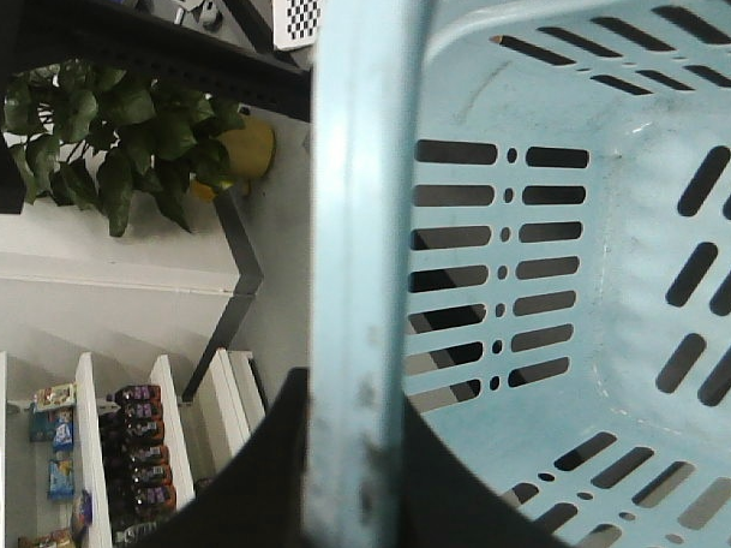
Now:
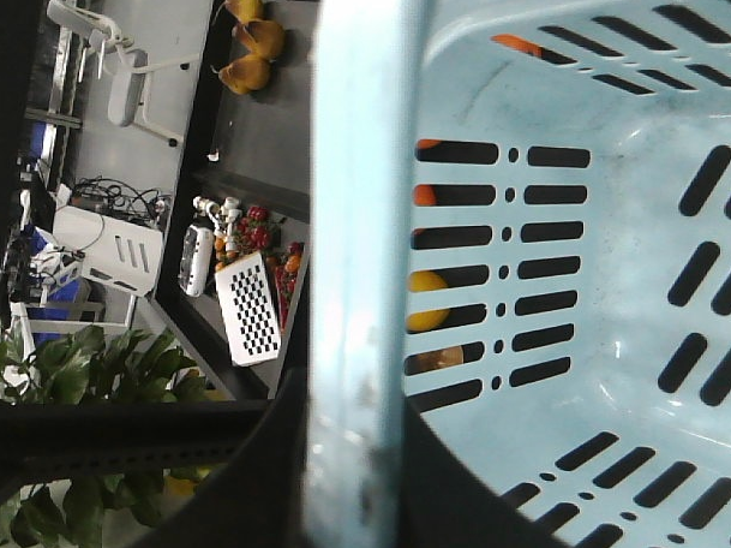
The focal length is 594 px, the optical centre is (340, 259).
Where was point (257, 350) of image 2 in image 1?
[300, 34]
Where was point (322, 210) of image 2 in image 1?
moved
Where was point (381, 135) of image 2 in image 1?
moved
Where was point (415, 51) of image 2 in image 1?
moved
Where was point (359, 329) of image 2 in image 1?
moved
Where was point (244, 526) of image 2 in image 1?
on the gripper
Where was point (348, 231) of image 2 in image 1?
moved
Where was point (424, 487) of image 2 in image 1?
on the gripper
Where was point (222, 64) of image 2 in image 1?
out of view
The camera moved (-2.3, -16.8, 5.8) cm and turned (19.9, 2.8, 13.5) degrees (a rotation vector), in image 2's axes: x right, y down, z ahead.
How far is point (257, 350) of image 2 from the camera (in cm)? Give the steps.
Same point in image 1: (300, 34)
Lens distortion: small
With the camera's turn undone = (300, 34) rotated by (-19.9, -2.8, -13.5) degrees = (249, 266)
Parallax in y = 266 - 350 = -84 px
Pixels from centre = 266 - 259 = 7 px
Depth = (focal length × move down - pixels from centre × move ahead) / parallax = (594 × (-16.8) - 7 × 5.8) / (-84) = (-9979.2 - 40.6) / (-84) = -10019.8 / (-84) = 119.3 cm
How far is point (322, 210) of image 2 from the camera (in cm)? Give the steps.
Same point in image 1: it moved, so can't triangulate
Estimated depth ≈ 8.2 cm
